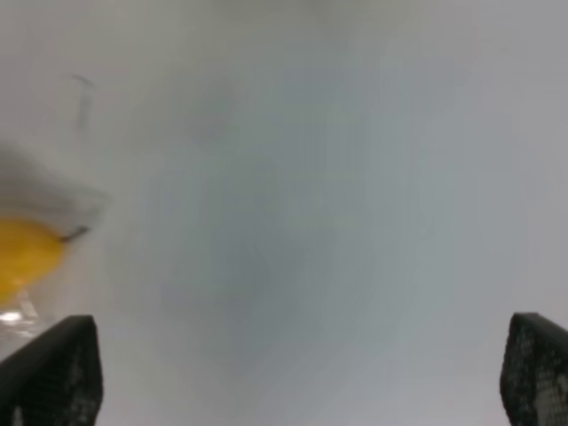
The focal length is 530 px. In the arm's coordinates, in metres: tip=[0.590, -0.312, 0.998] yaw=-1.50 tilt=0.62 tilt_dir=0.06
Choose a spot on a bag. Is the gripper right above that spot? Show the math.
Bag: pixel (31, 257)
Spot straight below the gripper: (285, 343)
Offset right in the picture ~ -0.169 m
Offset up in the picture ~ 0.057 m
Picture right, in the arm's axes = (cos(yaw), sin(yaw)) = (cos(-1.50), sin(-1.50)) = (0.071, -0.997)
Picture up, in the arm's axes = (-sin(yaw), cos(yaw)) = (0.997, 0.071)
Move = offset right * picture right + offset up * picture up = -0.169 * (0.071, -0.997) + 0.057 * (0.997, 0.071) = (0.045, 0.173) m
Target = tip + move = (0.590, -0.312) + (0.045, 0.173) = (0.635, -0.139) m
Length of the move = sqrt(0.045**2 + 0.173**2) = 0.179 m
Lined up (within 0.02 m)? 0.179 >= 0.02, so no
